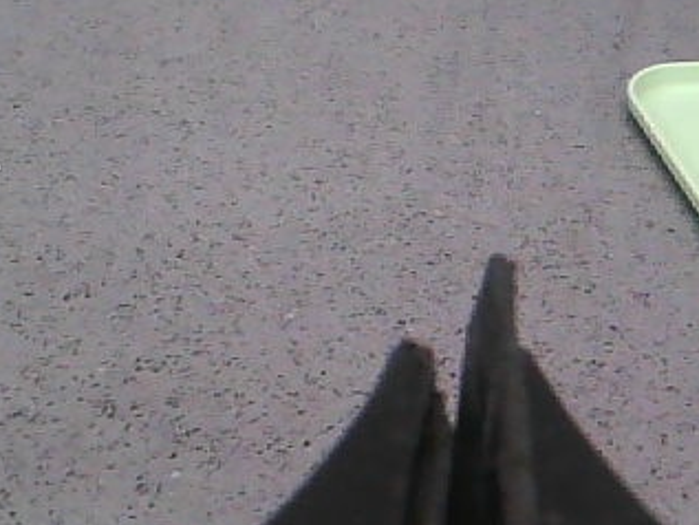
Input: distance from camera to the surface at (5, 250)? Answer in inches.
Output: 17.2in
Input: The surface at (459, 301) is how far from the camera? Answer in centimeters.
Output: 40.8cm
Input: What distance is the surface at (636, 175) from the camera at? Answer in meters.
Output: 0.478m
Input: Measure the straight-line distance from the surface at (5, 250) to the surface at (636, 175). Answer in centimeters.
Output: 26.6cm
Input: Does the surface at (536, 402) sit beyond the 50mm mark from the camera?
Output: yes
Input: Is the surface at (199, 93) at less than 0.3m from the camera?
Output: no
